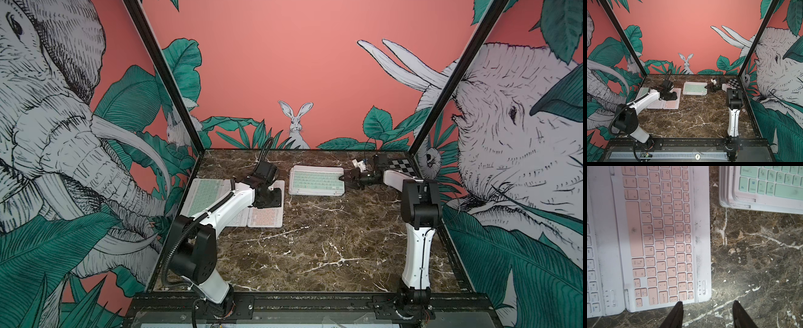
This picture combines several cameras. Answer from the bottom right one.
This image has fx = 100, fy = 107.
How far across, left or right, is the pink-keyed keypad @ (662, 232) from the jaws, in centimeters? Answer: It comes to 7.9 cm left.
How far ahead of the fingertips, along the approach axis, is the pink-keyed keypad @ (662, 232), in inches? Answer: About 4.4 in.
